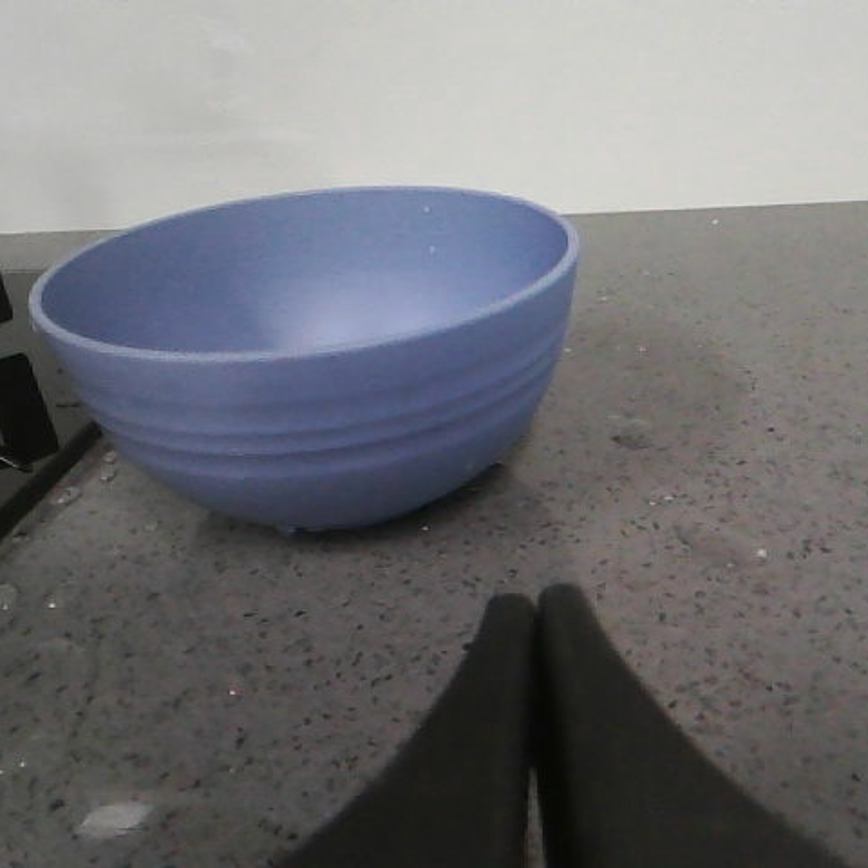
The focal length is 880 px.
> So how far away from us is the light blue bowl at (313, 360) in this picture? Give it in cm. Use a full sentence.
The distance from the camera to the light blue bowl at (313, 360) is 18.8 cm.
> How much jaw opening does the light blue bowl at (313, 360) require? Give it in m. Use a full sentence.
In reality, the light blue bowl at (313, 360) is 0.118 m wide.
